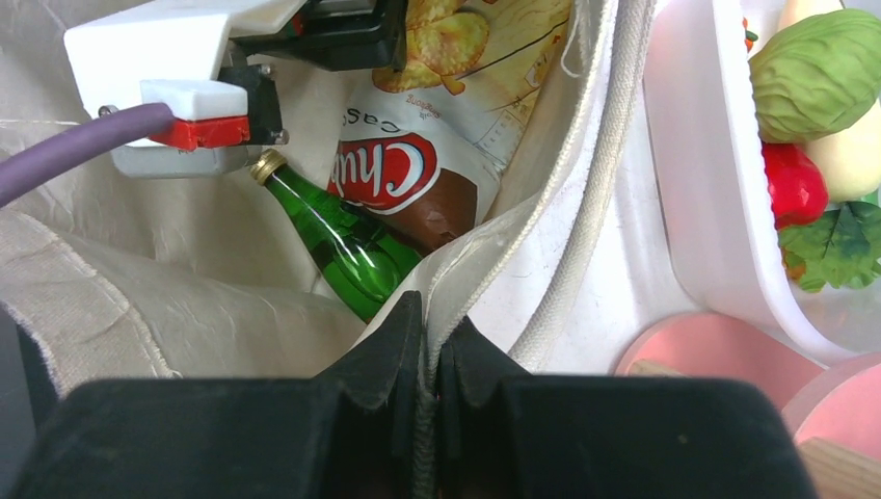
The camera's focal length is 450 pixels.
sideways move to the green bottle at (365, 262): left: 5.1 cm
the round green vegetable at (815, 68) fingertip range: 35.1 cm
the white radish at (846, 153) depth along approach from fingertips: 22.3 cm
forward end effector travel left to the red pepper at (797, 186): 19.1 cm
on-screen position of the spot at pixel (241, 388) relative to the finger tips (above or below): below
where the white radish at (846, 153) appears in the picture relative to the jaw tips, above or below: above
